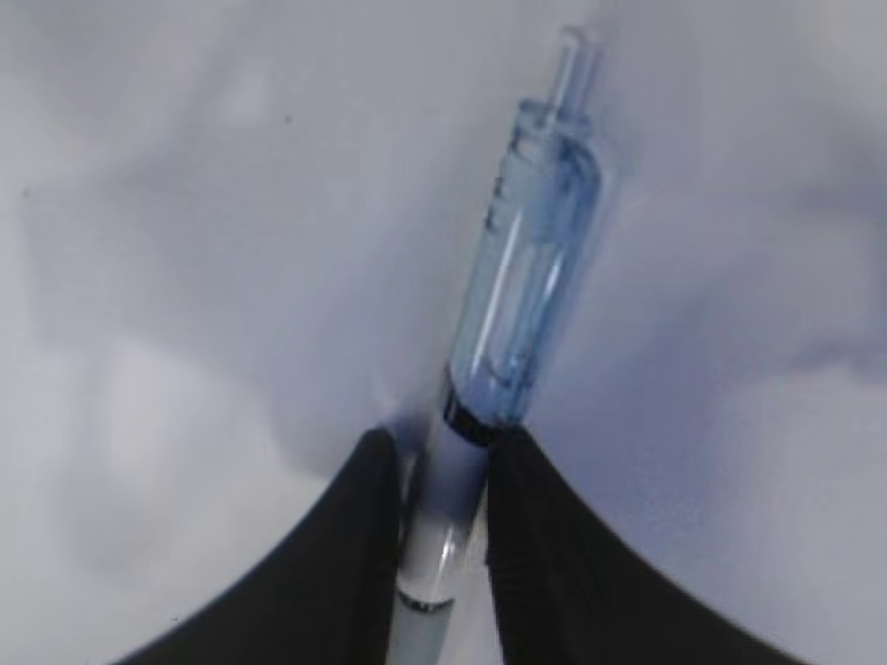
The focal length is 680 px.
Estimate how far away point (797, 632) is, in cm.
12.5
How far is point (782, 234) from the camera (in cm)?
10.8
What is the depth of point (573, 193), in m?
0.10
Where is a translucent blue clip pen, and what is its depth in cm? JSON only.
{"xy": [541, 218], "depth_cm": 10.1}
